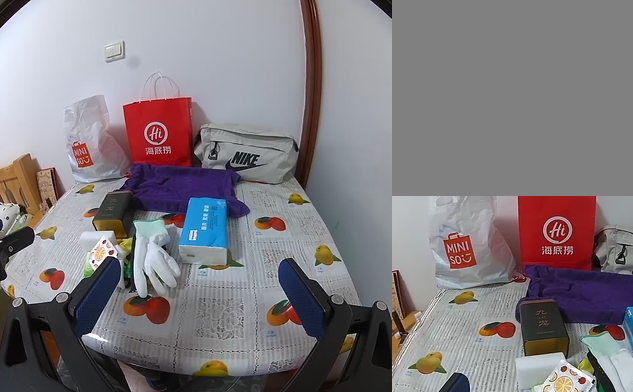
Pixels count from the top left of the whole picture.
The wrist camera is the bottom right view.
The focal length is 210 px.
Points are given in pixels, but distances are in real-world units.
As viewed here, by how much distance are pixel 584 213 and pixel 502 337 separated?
0.416 metres

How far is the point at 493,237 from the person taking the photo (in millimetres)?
558

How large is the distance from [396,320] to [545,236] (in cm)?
62.9

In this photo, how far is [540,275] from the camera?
24.55 inches

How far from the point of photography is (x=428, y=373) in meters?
0.366

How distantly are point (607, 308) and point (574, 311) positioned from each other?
106 millimetres

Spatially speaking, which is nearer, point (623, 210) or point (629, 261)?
point (629, 261)

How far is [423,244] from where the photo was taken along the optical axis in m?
0.763

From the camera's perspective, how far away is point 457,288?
2.112ft

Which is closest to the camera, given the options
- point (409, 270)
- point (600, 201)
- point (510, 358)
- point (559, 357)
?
point (559, 357)

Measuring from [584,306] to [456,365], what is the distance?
13.22 inches

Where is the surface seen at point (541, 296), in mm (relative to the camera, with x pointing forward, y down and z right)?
(553, 7, 78)

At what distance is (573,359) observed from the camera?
368 millimetres

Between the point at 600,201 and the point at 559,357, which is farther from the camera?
the point at 600,201

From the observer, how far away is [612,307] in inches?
19.01

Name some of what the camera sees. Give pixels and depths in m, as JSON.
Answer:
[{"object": "white glove", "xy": [623, 377], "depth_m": 0.266}, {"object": "purple towel", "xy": [587, 296], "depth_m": 0.535}, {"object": "white plastic bag", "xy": [465, 236], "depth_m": 0.527}, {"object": "dark tin", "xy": [543, 329], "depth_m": 0.357}, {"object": "white sachet", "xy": [567, 387], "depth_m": 0.268}, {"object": "white sponge block", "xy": [536, 371], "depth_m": 0.303}]

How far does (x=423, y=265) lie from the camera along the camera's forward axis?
0.808 meters

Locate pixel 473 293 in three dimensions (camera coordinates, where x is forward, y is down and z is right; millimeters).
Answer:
(613, -3, -116)
